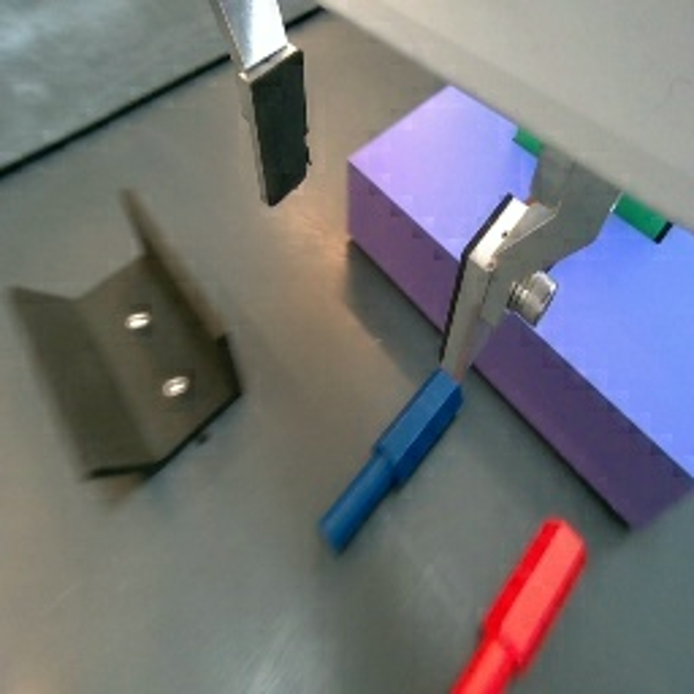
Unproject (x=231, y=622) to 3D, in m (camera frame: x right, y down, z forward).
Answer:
(-0.053, 0.101, 0.206)

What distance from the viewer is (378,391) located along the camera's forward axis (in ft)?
0.868

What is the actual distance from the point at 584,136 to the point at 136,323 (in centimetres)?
26.8

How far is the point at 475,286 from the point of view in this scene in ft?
0.345

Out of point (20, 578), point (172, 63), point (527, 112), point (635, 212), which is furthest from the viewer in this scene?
point (172, 63)

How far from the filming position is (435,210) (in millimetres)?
259

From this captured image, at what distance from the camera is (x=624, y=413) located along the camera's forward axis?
0.197 metres

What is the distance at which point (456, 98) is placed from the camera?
1.031 feet

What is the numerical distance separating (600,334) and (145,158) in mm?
360

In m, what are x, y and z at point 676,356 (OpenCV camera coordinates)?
(0.170, 0.004, 0.212)

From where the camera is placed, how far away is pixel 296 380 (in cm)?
26.8

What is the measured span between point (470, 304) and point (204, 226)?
269 mm

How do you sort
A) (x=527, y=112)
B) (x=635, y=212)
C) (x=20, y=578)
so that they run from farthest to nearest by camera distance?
(x=635, y=212) > (x=20, y=578) > (x=527, y=112)

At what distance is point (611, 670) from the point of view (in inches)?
7.79

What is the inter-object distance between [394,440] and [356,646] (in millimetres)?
78

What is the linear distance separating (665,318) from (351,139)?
26.2 cm

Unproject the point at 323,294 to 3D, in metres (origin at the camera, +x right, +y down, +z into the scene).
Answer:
(-0.011, -0.028, 0.300)

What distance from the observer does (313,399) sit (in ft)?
0.859

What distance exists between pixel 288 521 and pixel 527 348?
147 millimetres

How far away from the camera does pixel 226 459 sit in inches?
9.61

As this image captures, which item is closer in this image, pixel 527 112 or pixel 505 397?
pixel 527 112

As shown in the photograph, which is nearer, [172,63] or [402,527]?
[402,527]
